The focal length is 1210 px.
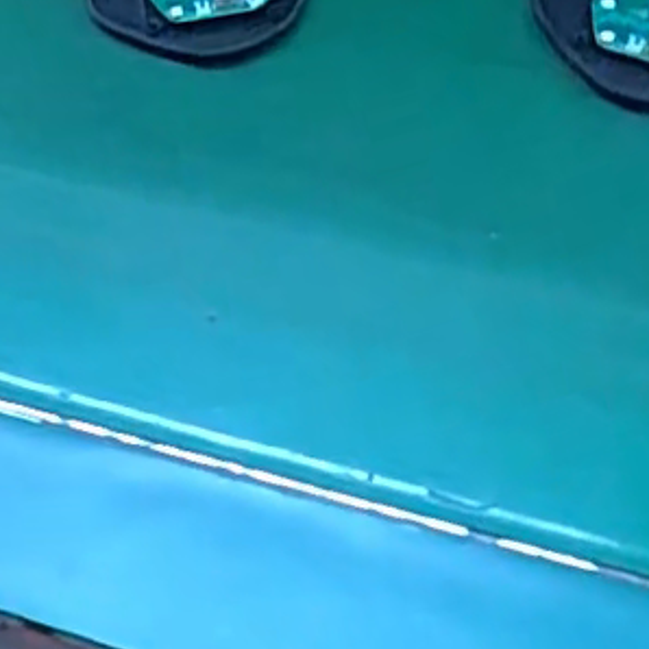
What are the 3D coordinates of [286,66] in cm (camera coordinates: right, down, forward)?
(-1.2, -8.0, 37.8)

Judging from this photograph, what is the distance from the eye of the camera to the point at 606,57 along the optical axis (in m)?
0.372

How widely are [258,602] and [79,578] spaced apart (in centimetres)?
4.4

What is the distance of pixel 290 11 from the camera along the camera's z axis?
38.8cm

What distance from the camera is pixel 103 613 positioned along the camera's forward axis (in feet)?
0.941

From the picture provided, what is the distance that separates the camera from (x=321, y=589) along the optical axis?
0.943 ft

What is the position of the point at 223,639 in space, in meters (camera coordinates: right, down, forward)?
(-0.024, 0.074, 0.285)

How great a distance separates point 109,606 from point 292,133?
0.534 feet

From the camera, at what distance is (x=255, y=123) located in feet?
1.259

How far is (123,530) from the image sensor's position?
29.5 cm

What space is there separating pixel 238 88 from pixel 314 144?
0.031 meters

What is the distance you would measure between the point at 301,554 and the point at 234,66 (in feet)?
0.543

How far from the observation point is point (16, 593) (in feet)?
0.945

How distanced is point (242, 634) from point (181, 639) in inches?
0.57

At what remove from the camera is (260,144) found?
1.267 feet

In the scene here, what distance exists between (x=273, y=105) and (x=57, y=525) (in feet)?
0.496

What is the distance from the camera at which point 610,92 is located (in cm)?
36.7

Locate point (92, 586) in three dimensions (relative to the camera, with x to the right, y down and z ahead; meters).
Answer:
(-0.056, 0.063, 0.289)
